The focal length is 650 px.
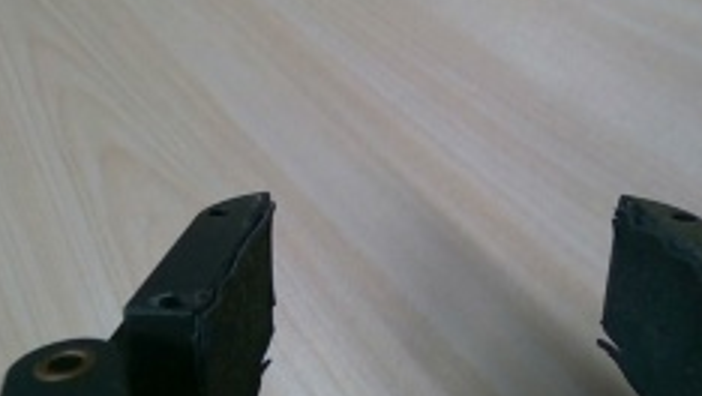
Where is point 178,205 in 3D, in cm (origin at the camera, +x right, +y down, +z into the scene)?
(-4.8, 0.2, 18.6)

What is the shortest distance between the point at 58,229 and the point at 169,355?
0.15m

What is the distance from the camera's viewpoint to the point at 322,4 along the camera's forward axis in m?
0.20

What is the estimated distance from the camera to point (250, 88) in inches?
7.67

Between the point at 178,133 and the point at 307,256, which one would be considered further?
the point at 178,133

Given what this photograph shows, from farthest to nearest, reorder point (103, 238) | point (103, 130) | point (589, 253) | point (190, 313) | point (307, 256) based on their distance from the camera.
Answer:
point (103, 130) → point (103, 238) → point (307, 256) → point (589, 253) → point (190, 313)

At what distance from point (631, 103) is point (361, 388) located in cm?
8.5

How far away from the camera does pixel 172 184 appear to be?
19.2 cm

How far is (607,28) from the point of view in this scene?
15.0 cm

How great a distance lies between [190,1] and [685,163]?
0.552 feet

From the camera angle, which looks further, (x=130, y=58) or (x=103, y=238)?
(x=130, y=58)

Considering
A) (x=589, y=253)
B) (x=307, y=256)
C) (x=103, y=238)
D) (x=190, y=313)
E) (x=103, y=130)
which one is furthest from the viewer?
(x=103, y=130)

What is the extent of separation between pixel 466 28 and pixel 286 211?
0.218ft

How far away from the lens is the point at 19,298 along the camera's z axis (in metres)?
0.20

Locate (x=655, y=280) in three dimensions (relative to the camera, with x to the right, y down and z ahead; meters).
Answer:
(0.040, 0.011, 0.083)

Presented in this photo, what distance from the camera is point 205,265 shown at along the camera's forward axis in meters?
0.08

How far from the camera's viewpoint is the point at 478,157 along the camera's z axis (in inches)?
5.91

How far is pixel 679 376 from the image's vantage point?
0.08m

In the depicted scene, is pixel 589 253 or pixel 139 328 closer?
pixel 139 328

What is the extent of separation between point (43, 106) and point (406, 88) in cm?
14.3

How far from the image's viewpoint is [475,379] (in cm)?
12.9

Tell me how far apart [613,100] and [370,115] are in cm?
6.0

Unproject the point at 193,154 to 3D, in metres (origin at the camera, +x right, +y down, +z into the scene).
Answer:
(-0.046, -0.013, 0.193)
